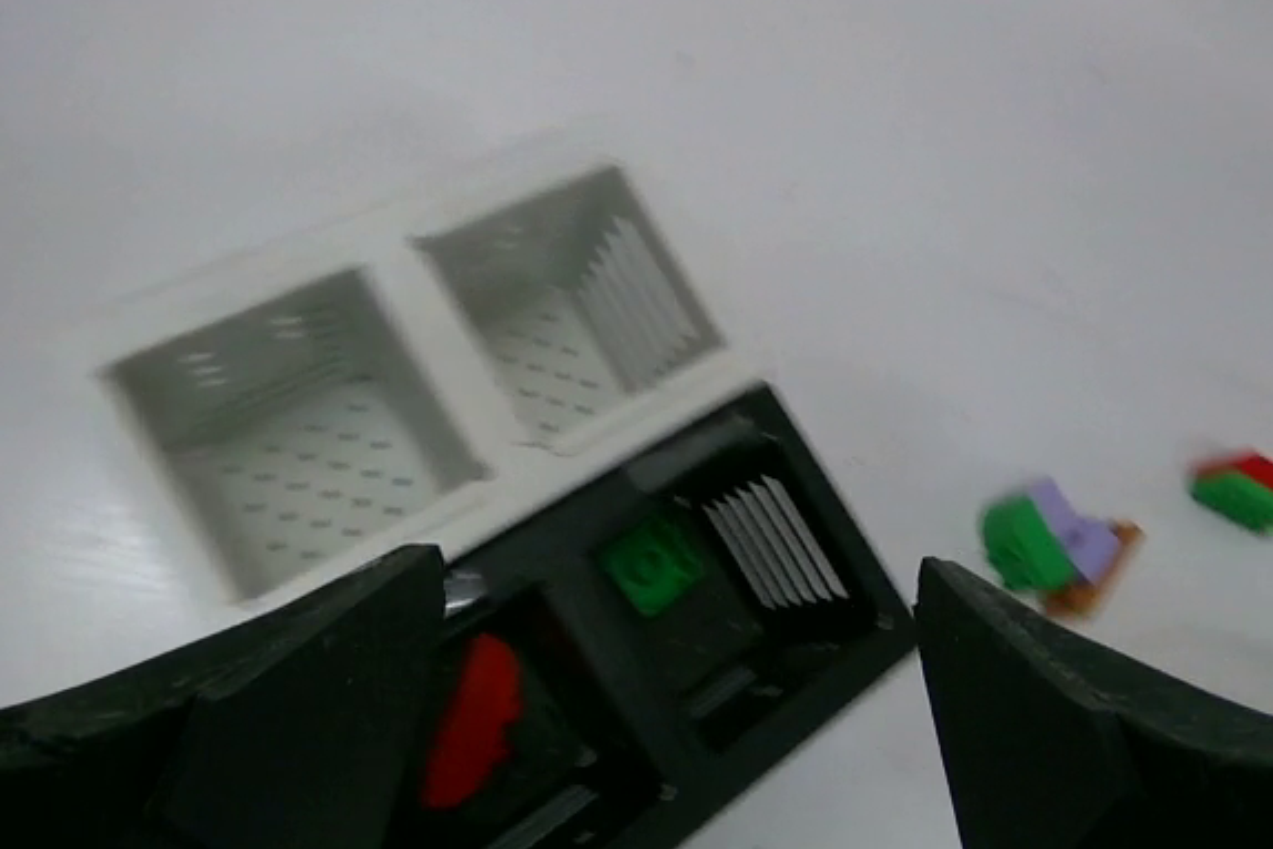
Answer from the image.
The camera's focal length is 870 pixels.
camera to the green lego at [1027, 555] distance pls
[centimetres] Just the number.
44.2

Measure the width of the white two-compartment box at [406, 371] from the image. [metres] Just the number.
0.104

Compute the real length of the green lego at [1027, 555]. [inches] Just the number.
2.0

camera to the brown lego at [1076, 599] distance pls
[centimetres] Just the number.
45.0

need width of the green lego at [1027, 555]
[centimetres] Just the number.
3.4

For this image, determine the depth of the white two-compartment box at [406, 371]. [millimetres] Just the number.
279

